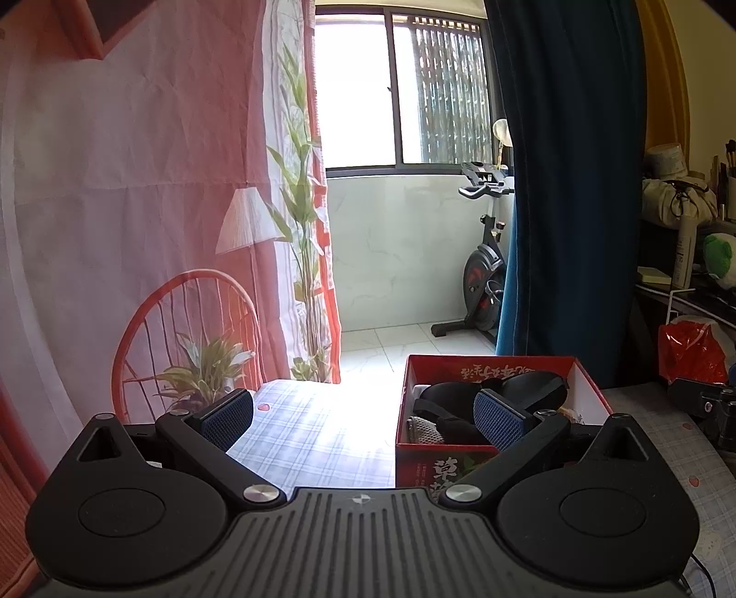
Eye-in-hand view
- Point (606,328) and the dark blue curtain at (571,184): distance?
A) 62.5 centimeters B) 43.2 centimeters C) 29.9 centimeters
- C
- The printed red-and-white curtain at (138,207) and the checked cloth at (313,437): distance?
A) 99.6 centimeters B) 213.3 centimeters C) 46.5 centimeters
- C
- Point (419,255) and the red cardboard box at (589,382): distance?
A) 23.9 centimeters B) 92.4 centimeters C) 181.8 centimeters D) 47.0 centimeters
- C
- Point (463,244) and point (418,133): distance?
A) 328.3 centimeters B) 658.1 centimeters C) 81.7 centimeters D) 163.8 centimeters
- C
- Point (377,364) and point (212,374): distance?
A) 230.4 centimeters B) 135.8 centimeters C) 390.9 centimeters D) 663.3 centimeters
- B
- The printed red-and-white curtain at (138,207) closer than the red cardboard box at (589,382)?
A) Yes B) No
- A
